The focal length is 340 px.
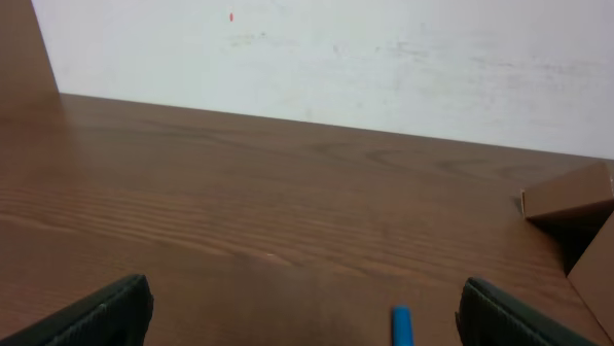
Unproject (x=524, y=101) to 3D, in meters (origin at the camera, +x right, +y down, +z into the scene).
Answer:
(0.365, -0.120, 0.562)

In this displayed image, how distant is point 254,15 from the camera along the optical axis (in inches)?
21.59

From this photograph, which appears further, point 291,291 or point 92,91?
point 92,91

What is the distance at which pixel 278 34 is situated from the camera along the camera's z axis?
0.559 m

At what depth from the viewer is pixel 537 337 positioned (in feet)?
0.212

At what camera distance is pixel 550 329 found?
6.5 centimetres

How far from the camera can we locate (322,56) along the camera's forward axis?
1.860 ft

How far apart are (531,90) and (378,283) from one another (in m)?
0.452

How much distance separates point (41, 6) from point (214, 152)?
0.423 meters

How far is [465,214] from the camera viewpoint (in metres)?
0.423

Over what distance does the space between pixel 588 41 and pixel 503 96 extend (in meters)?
0.131

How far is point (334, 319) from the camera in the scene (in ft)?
0.915

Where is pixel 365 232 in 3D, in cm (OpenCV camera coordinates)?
(6.6, 6.7, 37.8)

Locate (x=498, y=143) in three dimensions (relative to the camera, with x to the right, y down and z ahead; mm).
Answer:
(346, -53, 605)

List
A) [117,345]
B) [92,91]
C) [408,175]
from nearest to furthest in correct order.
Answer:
[117,345] < [408,175] < [92,91]

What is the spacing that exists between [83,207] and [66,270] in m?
0.099

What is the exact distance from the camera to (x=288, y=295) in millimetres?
297

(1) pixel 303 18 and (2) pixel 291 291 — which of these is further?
(1) pixel 303 18

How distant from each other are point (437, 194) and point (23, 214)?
49.9 centimetres

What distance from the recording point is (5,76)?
0.552m

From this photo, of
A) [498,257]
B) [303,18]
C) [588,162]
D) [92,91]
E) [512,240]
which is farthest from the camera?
[92,91]

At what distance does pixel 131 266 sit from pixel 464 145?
21.66 inches

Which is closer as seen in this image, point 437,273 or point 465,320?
point 465,320
